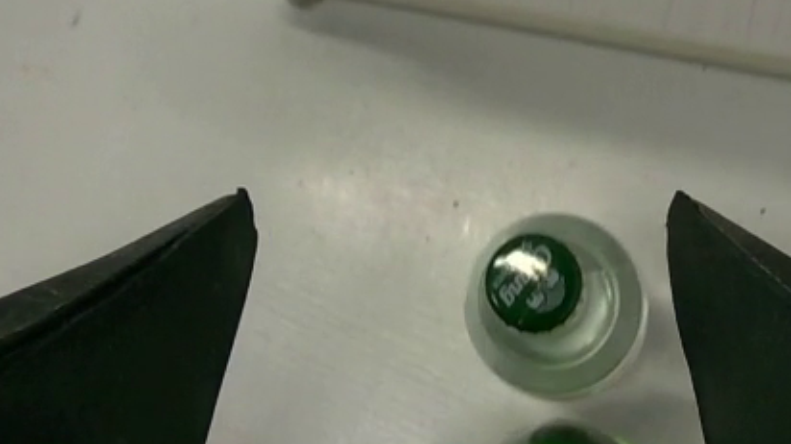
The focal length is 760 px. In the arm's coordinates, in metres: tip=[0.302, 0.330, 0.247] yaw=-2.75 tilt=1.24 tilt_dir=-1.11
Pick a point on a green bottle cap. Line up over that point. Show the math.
Green bottle cap: at (534, 279)
Where the gripper would land: (512, 269)
Gap right in the picture ≈ 0.006 m
Gap up in the picture ≈ -0.002 m
Picture right, in the arm's axes = (cos(yaw), sin(yaw)) = (cos(-2.75), sin(-2.75)) = (-0.924, -0.382)
Picture up, in the arm's axes = (-sin(yaw), cos(yaw)) = (0.382, -0.924)
Move = gap right * picture right + gap up * picture up = 0.006 * (-0.924, -0.382) + (-0.002) * (0.382, -0.924) = (-0.006, 0.000) m
New position = tip + move = (0.302, 0.330) + (-0.006, 0.000) = (0.296, 0.330) m
Length of the move = sqrt((-0.006)^2 + 0.000^2) = 0.006 m
Lined up before the move (within 0.02 m)? 0.006 < 0.02, so yes
